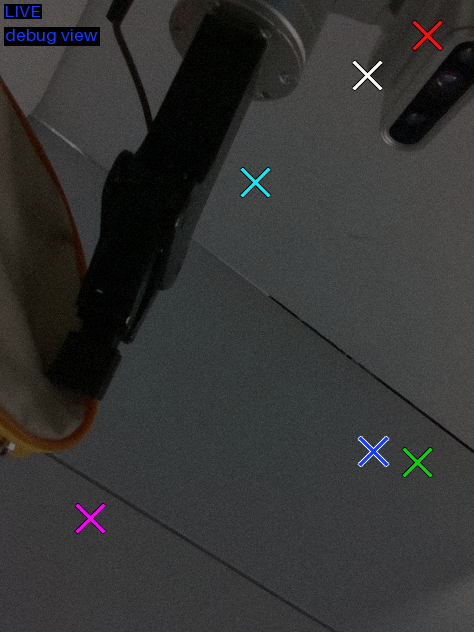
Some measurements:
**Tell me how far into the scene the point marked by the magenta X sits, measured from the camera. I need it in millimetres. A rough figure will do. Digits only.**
558

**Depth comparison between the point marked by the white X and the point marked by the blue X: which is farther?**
point marked by the blue X

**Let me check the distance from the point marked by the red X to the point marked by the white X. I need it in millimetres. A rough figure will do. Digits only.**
489

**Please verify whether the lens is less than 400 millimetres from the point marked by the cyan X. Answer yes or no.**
no

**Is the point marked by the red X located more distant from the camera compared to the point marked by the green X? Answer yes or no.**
no

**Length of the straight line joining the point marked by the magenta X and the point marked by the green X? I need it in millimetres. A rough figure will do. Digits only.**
524

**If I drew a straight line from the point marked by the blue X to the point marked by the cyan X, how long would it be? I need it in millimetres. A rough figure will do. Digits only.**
409

